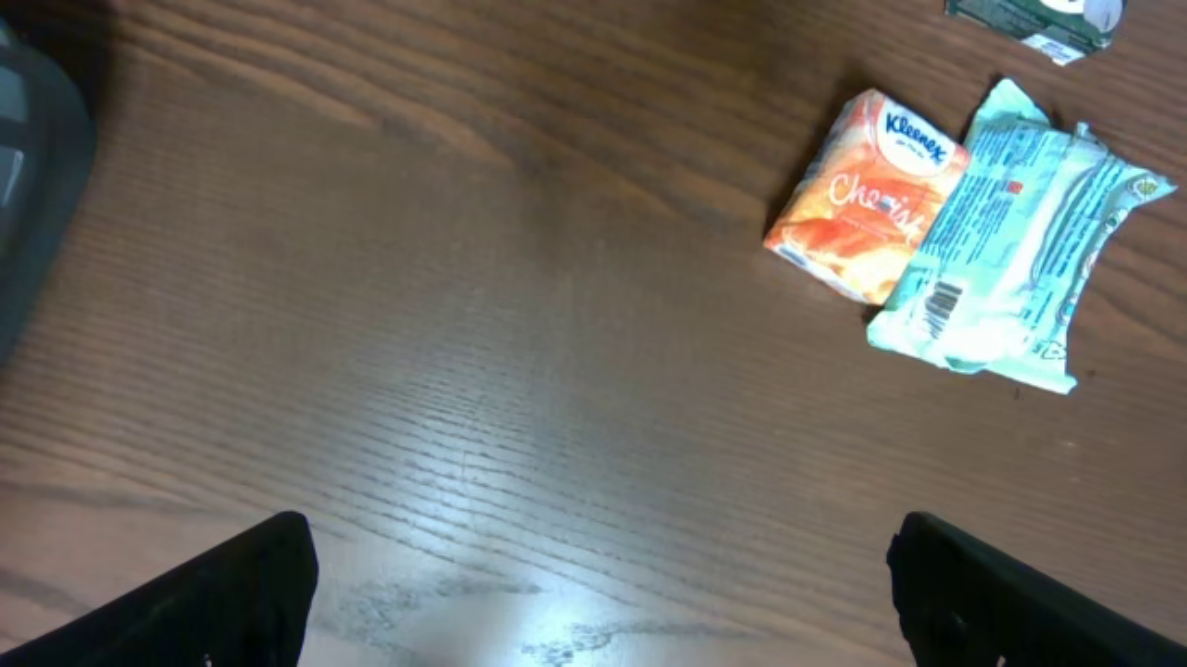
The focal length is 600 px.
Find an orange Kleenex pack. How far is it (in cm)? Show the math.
Pixel: (883, 175)
Opposite edges: (820, 277), (918, 118)
Span in pixels = sqrt((918 - 820)^2 + (277 - 118)^2) = 187 px
Physical span: about 7.4 cm
Depth = focal length * physical span / span in pixels = 600 * 7.4 / 187 = 23.7 cm
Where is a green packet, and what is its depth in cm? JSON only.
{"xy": [978, 312], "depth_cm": 24.8}
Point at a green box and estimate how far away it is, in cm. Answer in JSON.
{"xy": [1065, 28], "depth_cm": 24.8}
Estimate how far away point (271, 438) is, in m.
0.26
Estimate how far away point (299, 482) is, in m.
0.27
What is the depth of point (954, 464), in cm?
28.9
